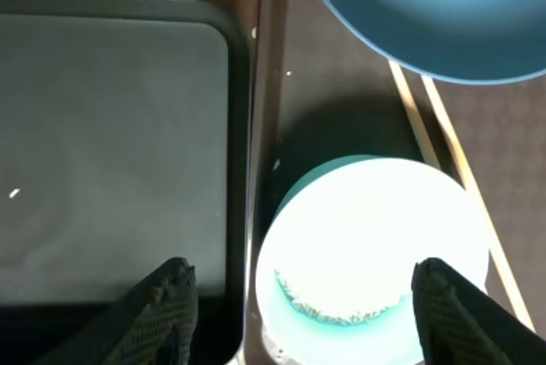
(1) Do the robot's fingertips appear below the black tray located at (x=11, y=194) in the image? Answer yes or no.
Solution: Yes.
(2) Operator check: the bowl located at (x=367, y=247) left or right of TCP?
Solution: For the bowl located at (x=367, y=247), it's right.
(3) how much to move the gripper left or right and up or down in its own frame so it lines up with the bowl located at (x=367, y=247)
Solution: Aligning the claw with the bowl located at (x=367, y=247) in the gripper's frame takes 0.040 m right and 0.112 m down.
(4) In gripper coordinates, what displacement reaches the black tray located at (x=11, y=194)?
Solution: Shift 0.150 m left, 0.063 m down and 0.119 m forward.
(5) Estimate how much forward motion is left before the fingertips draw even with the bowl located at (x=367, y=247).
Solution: Approximately 0.137 m.
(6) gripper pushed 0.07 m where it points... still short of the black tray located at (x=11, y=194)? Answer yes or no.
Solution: Yes.
